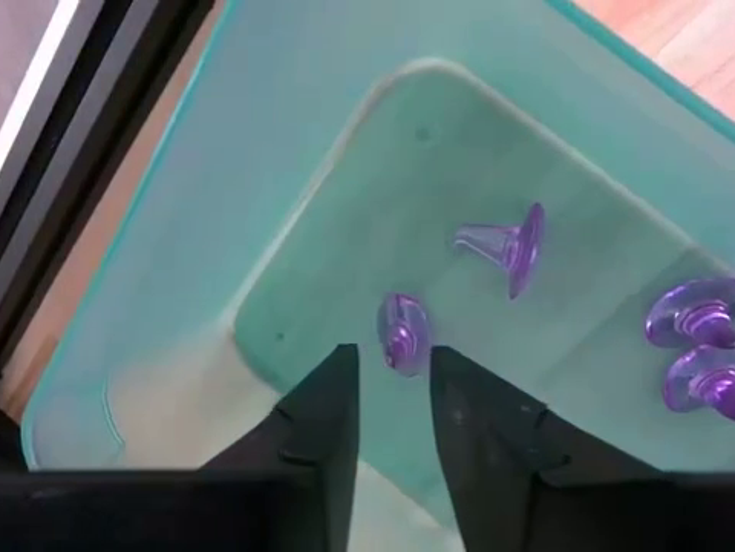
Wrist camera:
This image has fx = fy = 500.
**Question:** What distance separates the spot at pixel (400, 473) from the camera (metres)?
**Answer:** 0.15

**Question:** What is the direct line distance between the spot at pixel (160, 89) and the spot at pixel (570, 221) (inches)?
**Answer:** 5

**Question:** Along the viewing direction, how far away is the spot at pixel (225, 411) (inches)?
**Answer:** 6

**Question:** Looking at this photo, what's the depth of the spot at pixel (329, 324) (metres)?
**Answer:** 0.15

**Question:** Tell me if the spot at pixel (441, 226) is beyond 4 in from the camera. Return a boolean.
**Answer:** True

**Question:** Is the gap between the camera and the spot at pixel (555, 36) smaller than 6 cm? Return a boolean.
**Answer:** False

